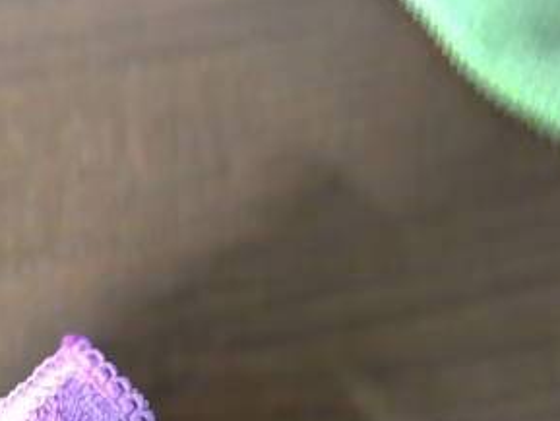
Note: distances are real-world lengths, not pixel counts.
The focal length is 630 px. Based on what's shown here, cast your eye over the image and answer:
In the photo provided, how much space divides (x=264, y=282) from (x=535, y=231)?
0.201 ft

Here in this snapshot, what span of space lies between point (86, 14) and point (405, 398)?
0.446 feet

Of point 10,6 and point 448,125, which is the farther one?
point 10,6

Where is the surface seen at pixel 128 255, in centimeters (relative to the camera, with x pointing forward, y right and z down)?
(16.2, -4.0, 1.2)

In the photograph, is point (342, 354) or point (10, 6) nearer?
point (342, 354)

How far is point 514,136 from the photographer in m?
0.162

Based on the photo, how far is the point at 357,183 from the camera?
162 millimetres

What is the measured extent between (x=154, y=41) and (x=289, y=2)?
0.038 meters

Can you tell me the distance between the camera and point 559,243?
0.508 ft

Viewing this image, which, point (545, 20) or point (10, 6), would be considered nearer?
point (545, 20)

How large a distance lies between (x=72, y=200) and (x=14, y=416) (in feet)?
0.197

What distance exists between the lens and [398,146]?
0.164 metres

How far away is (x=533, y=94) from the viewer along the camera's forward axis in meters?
0.160

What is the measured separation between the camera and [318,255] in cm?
15.9

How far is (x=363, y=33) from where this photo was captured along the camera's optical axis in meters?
0.172

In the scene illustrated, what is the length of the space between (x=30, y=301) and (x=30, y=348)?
0.013 m

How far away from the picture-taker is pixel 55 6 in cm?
18.4

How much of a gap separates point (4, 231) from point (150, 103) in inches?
2.16

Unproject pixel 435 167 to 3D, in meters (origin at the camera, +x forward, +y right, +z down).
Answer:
(0.162, 0.035, -0.010)

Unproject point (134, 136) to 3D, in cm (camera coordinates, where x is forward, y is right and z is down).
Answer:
(17.1, -4.0, -2.0)

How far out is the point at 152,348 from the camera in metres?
0.156
